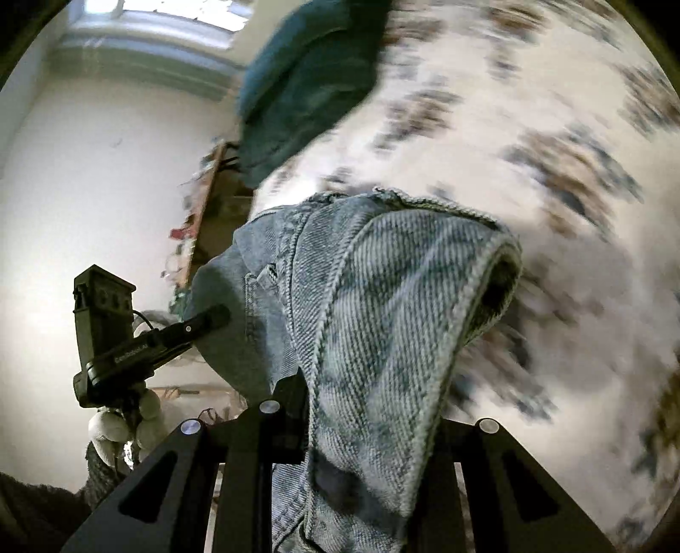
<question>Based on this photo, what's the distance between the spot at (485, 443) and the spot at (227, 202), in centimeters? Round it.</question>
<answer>Around 221 cm</answer>
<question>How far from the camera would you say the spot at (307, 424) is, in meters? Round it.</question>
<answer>Around 0.07 m</answer>
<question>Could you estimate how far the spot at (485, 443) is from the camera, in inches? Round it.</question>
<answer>Around 2 in</answer>
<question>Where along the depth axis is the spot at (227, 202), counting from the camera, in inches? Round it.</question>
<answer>Around 75 in</answer>
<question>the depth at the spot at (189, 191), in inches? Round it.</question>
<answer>Around 83 in</answer>
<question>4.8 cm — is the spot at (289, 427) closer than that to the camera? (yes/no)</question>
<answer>No</answer>
